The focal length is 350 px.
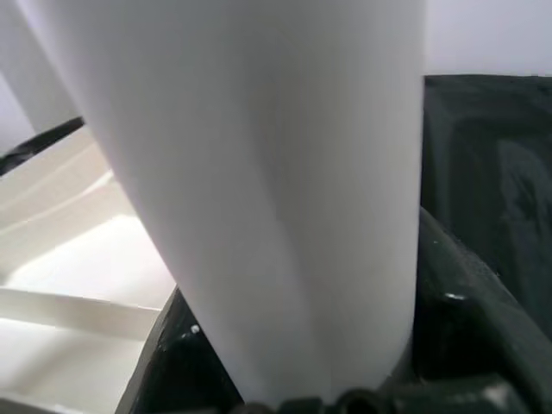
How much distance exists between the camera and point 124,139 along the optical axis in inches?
1.80

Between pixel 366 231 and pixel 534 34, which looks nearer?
pixel 366 231

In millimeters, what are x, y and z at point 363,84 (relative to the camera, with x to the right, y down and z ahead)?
(11, -15, 44)

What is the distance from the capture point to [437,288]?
0.056 metres

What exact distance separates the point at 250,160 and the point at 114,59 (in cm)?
1.9

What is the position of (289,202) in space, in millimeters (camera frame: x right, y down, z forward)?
(2, 0, 48)

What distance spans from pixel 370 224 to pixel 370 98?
0.019 metres

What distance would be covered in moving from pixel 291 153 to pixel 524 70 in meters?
0.512

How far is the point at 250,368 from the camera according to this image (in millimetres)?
58

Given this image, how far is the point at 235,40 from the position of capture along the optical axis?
0.038 metres

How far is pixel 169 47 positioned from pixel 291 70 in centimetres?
1.4

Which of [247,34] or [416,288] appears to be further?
[416,288]

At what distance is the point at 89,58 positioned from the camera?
0.041 meters

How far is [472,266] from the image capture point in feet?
0.198

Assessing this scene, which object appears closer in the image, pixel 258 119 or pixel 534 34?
pixel 258 119

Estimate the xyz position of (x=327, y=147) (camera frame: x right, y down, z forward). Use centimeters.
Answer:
(0.7, -0.7, 4.5)

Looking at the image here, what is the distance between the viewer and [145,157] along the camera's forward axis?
0.046 metres

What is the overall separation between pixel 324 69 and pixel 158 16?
19mm

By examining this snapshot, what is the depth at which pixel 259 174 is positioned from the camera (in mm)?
46

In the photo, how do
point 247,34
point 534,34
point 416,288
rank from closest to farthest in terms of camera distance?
point 247,34, point 416,288, point 534,34

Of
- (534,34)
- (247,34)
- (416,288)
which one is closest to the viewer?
(247,34)

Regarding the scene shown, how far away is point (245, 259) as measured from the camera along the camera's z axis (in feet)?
0.172
